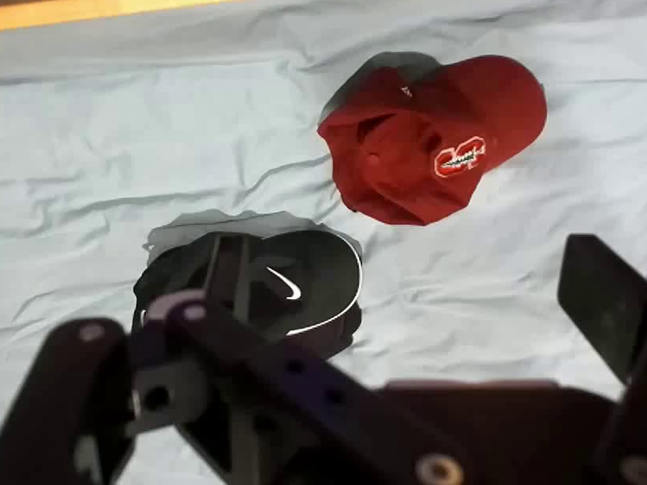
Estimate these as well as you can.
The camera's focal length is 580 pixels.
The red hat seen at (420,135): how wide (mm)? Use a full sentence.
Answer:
For the red hat seen at (420,135), the width is 158 mm.
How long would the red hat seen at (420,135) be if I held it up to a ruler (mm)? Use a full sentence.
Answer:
The longest measurement of the red hat seen at (420,135) is around 231 mm.
